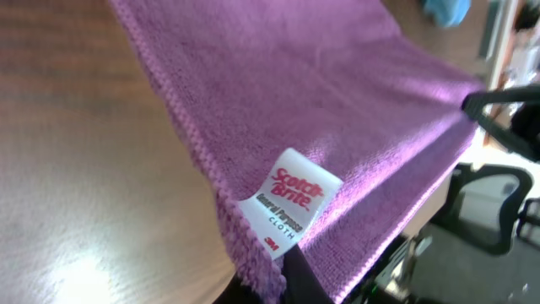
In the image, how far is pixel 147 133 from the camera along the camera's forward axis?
0.203 meters

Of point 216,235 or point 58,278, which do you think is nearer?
point 58,278

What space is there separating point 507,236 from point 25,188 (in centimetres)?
204.6

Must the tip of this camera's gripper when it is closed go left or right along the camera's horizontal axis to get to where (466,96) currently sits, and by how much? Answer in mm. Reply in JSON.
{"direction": "right", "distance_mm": 177}

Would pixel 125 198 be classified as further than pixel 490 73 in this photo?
No

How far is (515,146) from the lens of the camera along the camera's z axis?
0.235 metres

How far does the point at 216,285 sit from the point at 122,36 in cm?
24.7

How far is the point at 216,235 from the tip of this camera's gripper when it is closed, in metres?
0.191

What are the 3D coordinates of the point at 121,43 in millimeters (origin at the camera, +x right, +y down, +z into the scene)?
(-98, -71, 178)

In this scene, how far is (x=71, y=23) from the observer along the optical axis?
158mm

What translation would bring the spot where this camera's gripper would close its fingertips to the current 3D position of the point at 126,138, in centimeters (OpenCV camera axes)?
(-10.3, -4.3, 9.8)

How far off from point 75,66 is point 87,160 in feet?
0.197

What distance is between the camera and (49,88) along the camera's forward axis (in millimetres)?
158

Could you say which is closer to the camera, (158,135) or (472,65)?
(158,135)

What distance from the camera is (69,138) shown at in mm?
170

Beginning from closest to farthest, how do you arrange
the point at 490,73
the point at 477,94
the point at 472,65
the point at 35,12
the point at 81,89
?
the point at 35,12 → the point at 81,89 → the point at 477,94 → the point at 472,65 → the point at 490,73

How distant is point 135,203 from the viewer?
0.686 feet

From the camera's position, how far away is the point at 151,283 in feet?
0.772

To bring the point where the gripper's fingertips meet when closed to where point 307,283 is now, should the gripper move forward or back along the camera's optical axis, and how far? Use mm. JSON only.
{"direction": "back", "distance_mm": 33}

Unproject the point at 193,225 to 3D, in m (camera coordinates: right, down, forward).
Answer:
(-0.072, 0.067, 0.251)

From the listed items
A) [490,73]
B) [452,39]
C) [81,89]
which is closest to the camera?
[81,89]

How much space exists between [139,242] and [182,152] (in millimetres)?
80

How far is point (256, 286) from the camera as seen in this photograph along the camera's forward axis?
62 millimetres

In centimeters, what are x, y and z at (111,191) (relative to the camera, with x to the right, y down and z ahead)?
(-11.5, 2.8, 19.5)

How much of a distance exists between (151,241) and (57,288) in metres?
0.065

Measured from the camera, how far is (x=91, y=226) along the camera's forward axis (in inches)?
7.55
